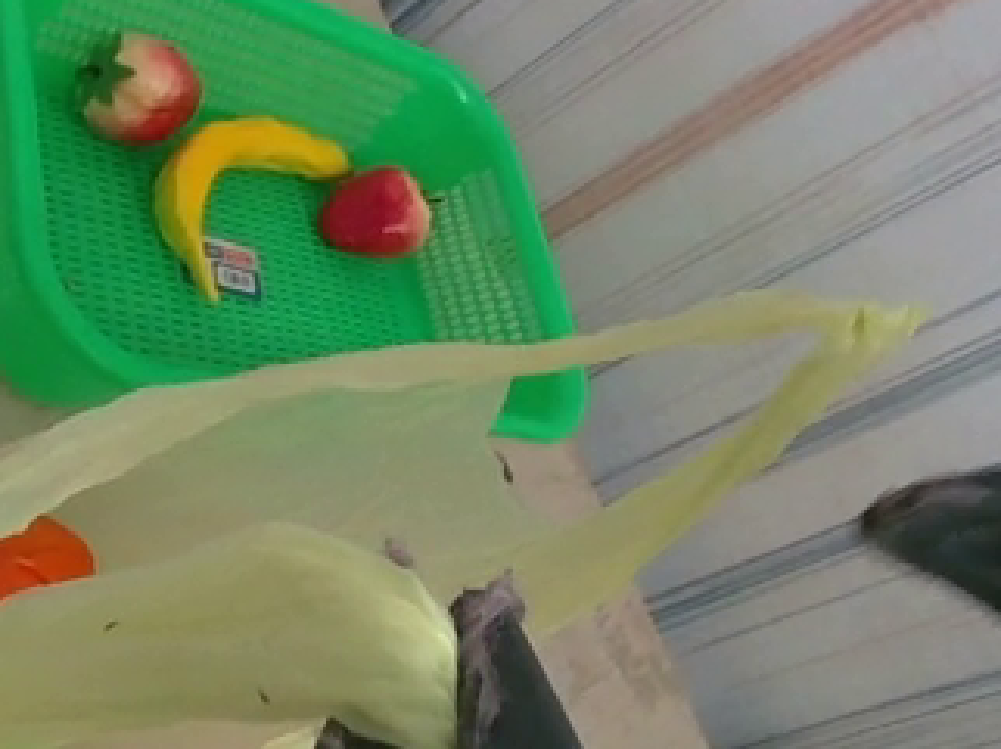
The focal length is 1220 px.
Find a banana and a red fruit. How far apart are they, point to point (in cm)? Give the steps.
Banana: pixel (259, 144), depth: about 71.6 cm
Red fruit: pixel (377, 209), depth: about 75.3 cm
Gap across the image: about 7.8 cm
Depth gap = 75.3 - 71.6 = 3.7 cm
Straight-line distance = sqrt(gap across the image^2 + depth gap^2) = sqrt(7.8^2 + 3.7^2) = 8.6 cm
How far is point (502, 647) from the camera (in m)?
0.082
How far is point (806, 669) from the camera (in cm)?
83.2
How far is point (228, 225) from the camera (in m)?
0.703
